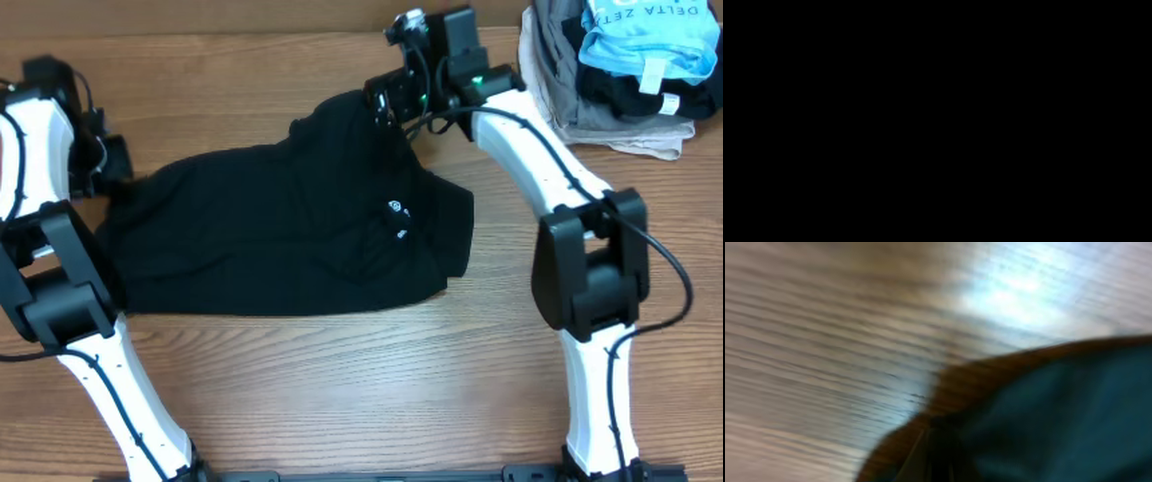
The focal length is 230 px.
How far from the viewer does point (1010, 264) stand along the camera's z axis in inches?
4.27

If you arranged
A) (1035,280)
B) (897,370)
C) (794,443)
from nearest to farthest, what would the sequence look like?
(1035,280), (897,370), (794,443)

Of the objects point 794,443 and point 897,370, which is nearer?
point 897,370

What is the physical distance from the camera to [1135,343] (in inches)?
4.72

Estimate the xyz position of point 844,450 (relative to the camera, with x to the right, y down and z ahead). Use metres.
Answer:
(-0.064, 0.060, 0.154)

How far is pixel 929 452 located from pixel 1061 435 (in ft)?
0.362

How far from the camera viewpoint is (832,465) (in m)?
0.159

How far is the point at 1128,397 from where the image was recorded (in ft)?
0.434

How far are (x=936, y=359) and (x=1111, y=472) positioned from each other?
15.1 centimetres

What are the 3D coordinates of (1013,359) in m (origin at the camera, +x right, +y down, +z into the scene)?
(0.042, -0.001, 0.126)

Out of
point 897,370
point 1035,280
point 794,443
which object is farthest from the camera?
point 794,443

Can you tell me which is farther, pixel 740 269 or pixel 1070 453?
pixel 1070 453

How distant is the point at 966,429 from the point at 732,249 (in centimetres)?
15.8

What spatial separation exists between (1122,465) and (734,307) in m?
0.259

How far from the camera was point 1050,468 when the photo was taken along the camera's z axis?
15.7 cm

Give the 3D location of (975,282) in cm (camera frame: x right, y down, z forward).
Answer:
(1.8, -3.9, 11.2)

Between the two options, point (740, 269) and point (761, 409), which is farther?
point (761, 409)

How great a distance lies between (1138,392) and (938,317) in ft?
0.411

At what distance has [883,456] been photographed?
0.505 feet

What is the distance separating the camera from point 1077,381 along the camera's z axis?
0.129m

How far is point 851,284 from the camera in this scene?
115 mm

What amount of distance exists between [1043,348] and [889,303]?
86 millimetres

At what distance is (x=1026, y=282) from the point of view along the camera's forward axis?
111mm
